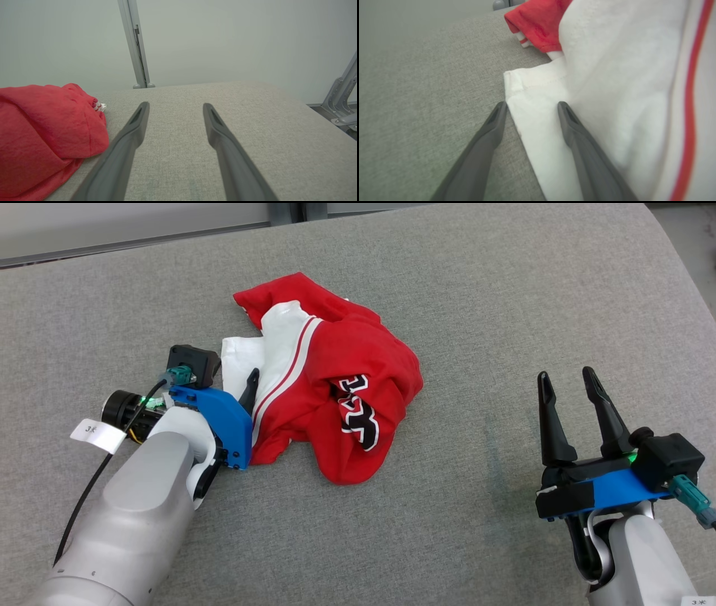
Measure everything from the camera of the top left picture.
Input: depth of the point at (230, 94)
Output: It's 31.6 cm away.
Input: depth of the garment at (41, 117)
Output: It's 13.1 cm away.
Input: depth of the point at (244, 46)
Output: It's 58.0 cm away.
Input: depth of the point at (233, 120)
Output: It's 23.8 cm away.
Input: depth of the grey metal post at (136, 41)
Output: It's 57.0 cm away.
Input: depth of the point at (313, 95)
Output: It's 72.5 cm away.
